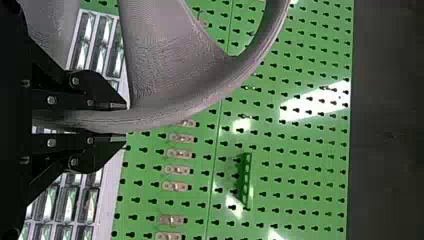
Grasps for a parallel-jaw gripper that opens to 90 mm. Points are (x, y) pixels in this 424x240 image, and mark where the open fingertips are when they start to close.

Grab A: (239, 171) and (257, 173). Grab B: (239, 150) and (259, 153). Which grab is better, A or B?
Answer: A

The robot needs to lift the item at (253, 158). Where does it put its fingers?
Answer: [[237, 177], [258, 179]]

